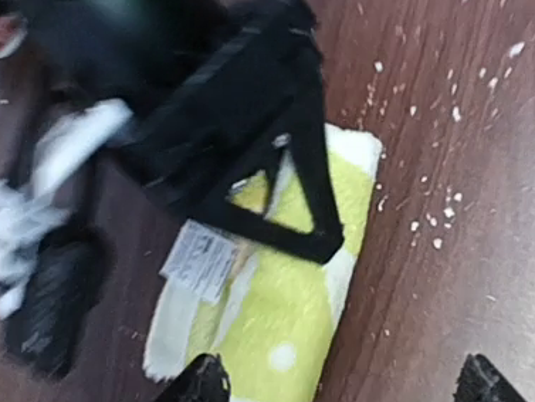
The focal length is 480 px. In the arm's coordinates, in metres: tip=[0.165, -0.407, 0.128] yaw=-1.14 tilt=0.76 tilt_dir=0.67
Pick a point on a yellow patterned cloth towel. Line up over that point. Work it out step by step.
Yellow patterned cloth towel: pixel (270, 326)
Spot straight below the gripper: (394, 329)
Gap right in the picture: about -0.044 m
Gap up in the picture: about 0.003 m
Picture right, in the arm's axes = (cos(yaw), sin(yaw)) = (cos(-1.14), sin(-1.14)) = (0.418, -0.909)
Picture up, in the arm's axes = (-sin(yaw), cos(yaw)) = (0.909, 0.418)
Move = gap right * picture right + gap up * picture up = -0.044 * (0.418, -0.909) + 0.003 * (0.909, 0.418) = (-0.016, 0.041) m
Goal = tip + move = (0.165, -0.407) + (-0.016, 0.041) = (0.149, -0.366) m
Distance to move = sqrt((-0.016)^2 + 0.041^2) = 0.044 m
Lined up already (within 0.02 m)? 0.044 >= 0.02, so no
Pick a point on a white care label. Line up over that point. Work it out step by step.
White care label: pixel (203, 254)
Spot straight below the gripper: (394, 329)
Gap right in the picture: about -0.087 m
Gap up in the picture: about 0.032 m
Picture right, in the arm's axes = (cos(yaw), sin(yaw)) = (cos(-1.14), sin(-1.14)) = (0.418, -0.909)
Picture up, in the arm's axes = (-sin(yaw), cos(yaw)) = (0.909, 0.418)
Move = gap right * picture right + gap up * picture up = -0.087 * (0.418, -0.909) + 0.032 * (0.909, 0.418) = (-0.007, 0.092) m
Goal = tip + move = (0.165, -0.407) + (-0.007, 0.092) = (0.158, -0.315) m
Distance to move = sqrt((-0.007)^2 + 0.092^2) = 0.092 m
Lined up already (within 0.02 m)? 0.092 >= 0.02, so no
